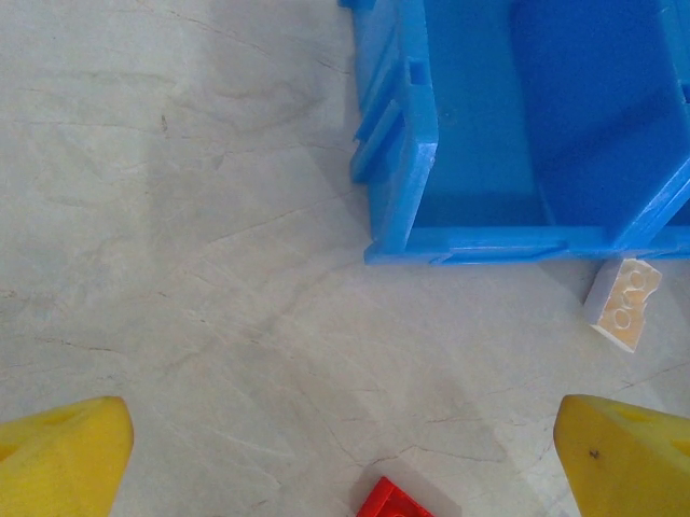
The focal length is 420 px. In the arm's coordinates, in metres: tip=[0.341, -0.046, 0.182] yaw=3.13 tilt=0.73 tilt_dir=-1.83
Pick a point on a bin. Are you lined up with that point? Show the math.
Bin: pixel (582, 162)
Spot straight below the gripper: (279, 388)
Gap right in the picture ≈ 0.192 m
Gap up in the picture ≈ 0.142 m
Picture right, in the arm's axes = (cos(yaw), sin(yaw)) = (cos(3.13), sin(3.13)) = (-1.000, 0.012)
Picture up, in the arm's axes = (-sin(yaw), cos(yaw)) = (-0.012, -1.000)
Move = gap right × picture right + gap up × picture up = 0.192 × (-1.000, 0.012) + 0.142 × (-0.012, -1.000) = (-0.194, -0.140) m
Target = tip + move = (0.341, -0.046) + (-0.194, -0.140) = (0.147, -0.186) m
Length of the move = √((-0.194)² + (-0.140)²) = 0.239 m
Lined up (within 0.02 m)? 0.239 ≥ 0.02, so no
